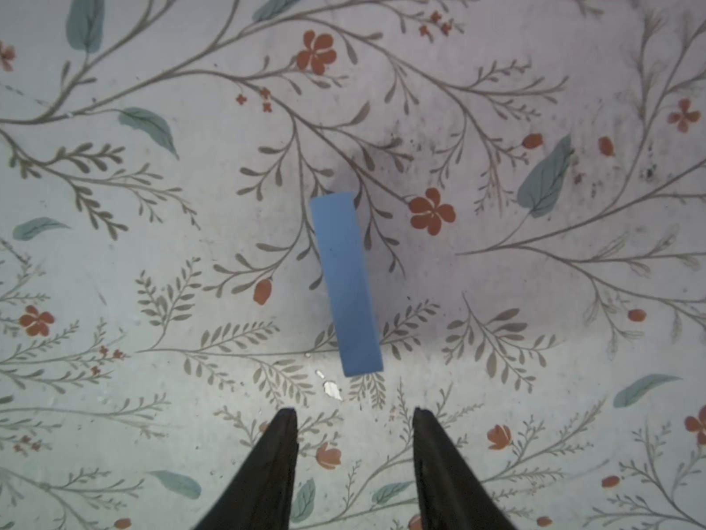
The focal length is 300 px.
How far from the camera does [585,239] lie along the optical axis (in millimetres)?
127

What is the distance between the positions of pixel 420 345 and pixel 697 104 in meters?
0.15

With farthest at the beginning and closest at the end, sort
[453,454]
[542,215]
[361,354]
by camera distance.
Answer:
[542,215]
[361,354]
[453,454]

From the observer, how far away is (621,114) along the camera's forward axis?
11.9 centimetres

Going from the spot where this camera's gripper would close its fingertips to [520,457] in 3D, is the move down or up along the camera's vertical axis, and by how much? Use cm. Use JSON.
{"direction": "down", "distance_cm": 3.8}

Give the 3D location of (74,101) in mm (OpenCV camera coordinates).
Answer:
(-113, -62, 119)

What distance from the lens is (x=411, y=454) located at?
0.14 meters

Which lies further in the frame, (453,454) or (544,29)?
(544,29)

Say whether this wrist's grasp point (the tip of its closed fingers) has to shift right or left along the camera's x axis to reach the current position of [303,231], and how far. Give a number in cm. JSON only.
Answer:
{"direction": "left", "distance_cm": 2.1}

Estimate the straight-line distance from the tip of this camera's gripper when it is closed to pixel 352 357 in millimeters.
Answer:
20

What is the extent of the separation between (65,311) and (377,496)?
6.46 inches

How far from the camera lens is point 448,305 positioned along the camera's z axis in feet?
0.43

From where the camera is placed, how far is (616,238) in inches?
5.00

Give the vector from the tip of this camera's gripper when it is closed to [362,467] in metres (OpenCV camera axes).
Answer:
(0.005, 0.042, 0.048)

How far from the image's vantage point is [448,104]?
0.391ft

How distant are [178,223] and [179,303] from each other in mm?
33

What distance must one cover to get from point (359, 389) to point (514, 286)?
0.269 ft

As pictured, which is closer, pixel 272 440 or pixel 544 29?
pixel 272 440

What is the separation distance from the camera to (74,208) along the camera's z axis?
0.413ft

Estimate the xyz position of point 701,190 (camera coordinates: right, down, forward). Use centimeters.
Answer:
(14.8, -3.0, 12.4)

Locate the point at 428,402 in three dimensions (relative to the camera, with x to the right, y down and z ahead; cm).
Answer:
(3.5, 6.0, 13.9)

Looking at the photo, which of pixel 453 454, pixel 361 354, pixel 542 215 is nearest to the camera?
pixel 453 454

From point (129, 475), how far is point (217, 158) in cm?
14.6

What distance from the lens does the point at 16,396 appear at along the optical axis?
0.14 meters

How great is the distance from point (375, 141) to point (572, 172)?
8.4 centimetres

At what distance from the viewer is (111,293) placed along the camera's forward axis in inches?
5.17
